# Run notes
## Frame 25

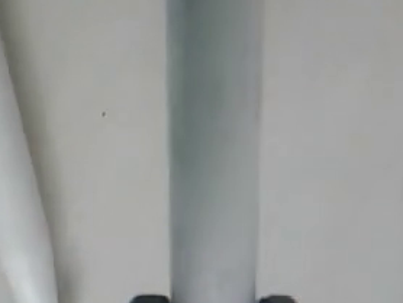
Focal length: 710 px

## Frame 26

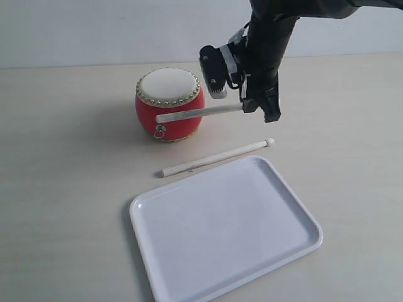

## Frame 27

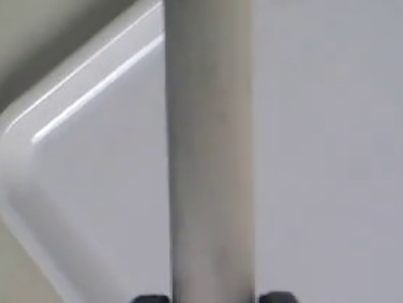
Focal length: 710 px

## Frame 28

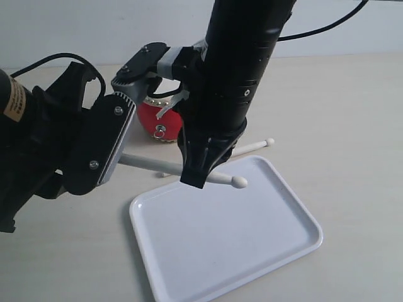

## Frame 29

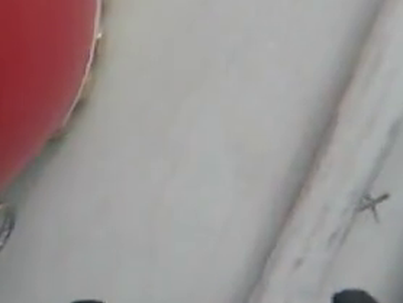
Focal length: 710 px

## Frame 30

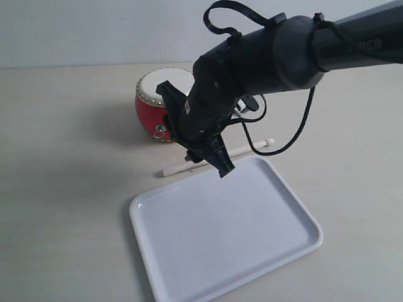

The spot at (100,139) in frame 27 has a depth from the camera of 28.3 cm.
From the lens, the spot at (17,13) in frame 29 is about 13.2 cm away.
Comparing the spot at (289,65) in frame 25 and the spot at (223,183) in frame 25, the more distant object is the spot at (289,65) in frame 25.
